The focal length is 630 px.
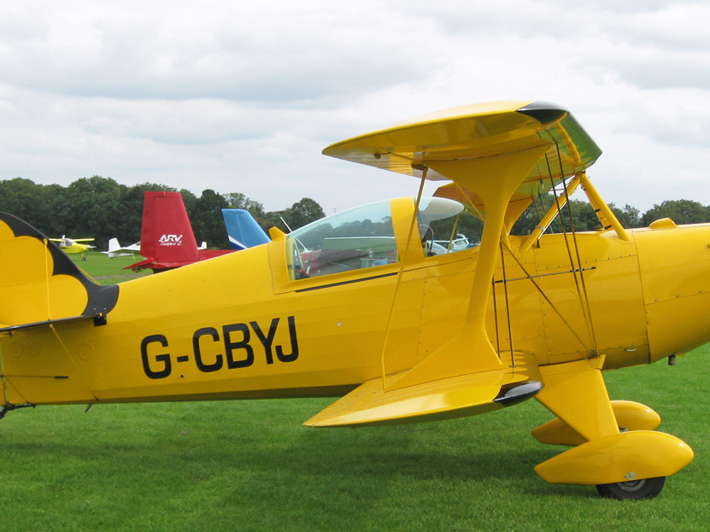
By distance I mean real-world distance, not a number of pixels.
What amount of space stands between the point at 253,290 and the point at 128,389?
145 centimetres

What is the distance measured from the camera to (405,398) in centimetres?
420

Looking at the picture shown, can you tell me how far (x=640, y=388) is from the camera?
27.1 ft

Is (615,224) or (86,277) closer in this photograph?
(615,224)

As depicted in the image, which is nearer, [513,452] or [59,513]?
[59,513]

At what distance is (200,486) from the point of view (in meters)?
4.99

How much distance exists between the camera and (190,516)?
14.4ft

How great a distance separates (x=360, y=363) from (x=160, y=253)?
69.4 feet

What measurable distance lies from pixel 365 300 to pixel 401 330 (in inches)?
15.3

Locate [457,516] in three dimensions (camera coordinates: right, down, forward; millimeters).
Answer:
(706, 1722, 4303)

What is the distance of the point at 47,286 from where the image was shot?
19.4 ft

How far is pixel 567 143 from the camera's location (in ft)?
14.7

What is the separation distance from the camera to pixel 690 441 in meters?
5.87

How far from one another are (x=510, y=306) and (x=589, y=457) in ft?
4.09

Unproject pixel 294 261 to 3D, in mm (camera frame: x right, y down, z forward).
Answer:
(-509, -35, 5308)

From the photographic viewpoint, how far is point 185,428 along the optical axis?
6.80 m

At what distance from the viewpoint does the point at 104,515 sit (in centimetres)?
443

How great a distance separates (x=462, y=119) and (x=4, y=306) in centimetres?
461

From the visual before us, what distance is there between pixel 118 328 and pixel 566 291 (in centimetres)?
381

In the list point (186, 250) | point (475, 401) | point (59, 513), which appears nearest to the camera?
point (475, 401)

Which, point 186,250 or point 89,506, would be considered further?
point 186,250

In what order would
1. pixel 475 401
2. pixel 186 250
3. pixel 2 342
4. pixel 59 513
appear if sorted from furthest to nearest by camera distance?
1. pixel 186 250
2. pixel 2 342
3. pixel 59 513
4. pixel 475 401

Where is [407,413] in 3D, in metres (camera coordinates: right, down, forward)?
(0.30, 0.86, 3.66)
